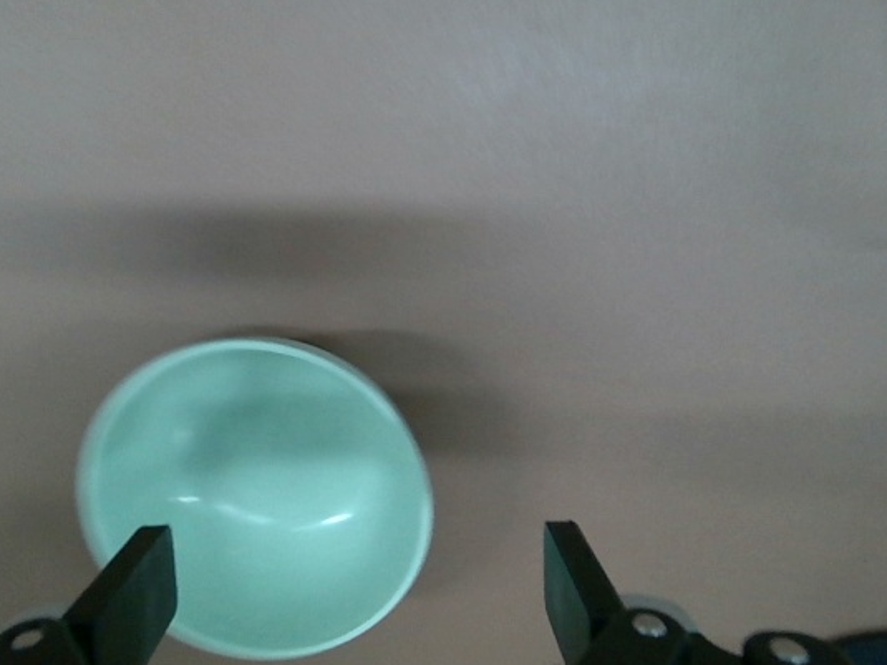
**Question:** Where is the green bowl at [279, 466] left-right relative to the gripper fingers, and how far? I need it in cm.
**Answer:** left: 4.5

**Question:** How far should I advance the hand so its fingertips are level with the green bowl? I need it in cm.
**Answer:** 12.8

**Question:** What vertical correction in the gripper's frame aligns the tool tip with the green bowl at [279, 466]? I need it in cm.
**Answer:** down: 3.2

